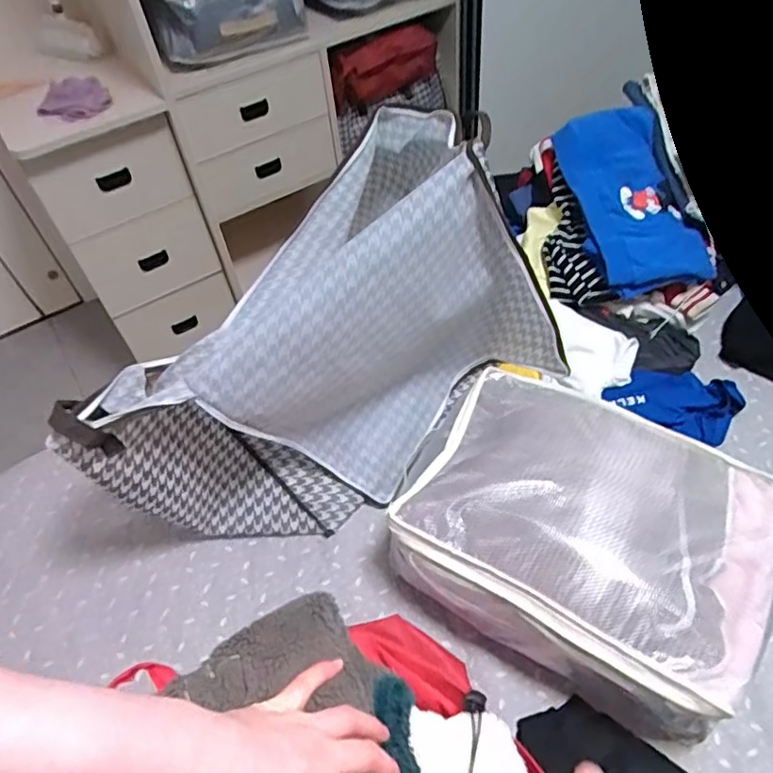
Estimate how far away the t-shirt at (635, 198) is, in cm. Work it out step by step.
Edge pixels: (595, 112), (662, 285)
True span ≈ 34.0 cm
Span in the image = √((662 - 595)² + (285 - 112)²) = 186 px
Focal length ≈ 600 px
Depth = focal length × true span / span in the image = 600 × 34.0 / 186 = 109.7 cm
